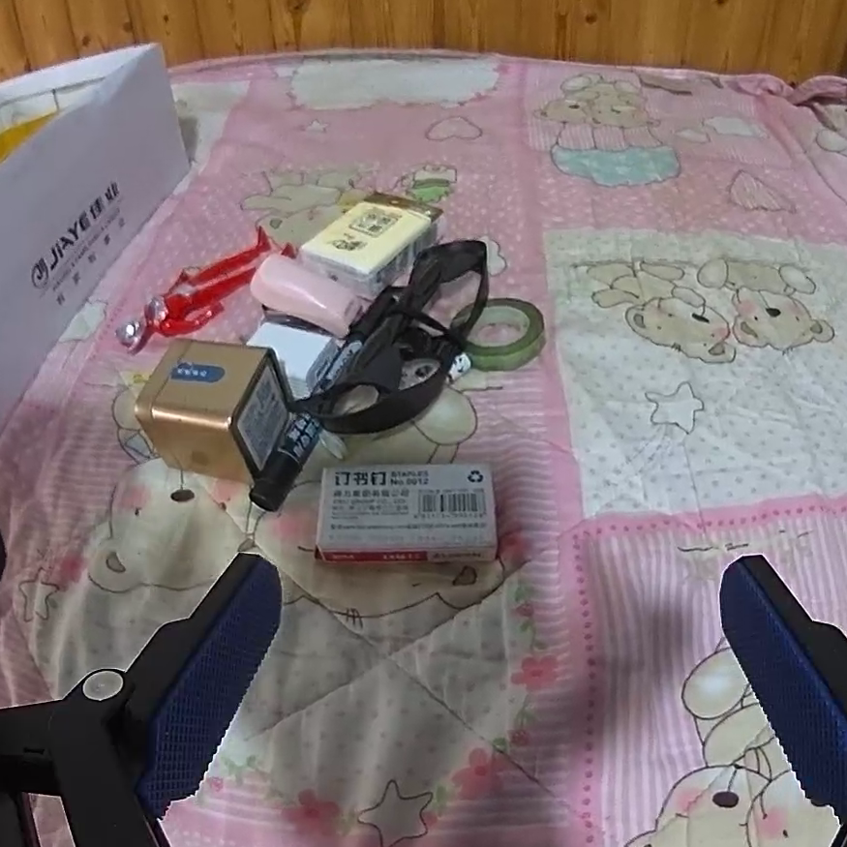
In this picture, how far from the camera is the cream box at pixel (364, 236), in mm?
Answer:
338
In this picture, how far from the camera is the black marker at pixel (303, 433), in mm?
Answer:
254
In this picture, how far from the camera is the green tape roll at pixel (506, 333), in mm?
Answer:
316
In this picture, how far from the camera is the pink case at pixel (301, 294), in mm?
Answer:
291
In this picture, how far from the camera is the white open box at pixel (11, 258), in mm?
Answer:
251
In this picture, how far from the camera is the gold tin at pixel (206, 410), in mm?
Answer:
217
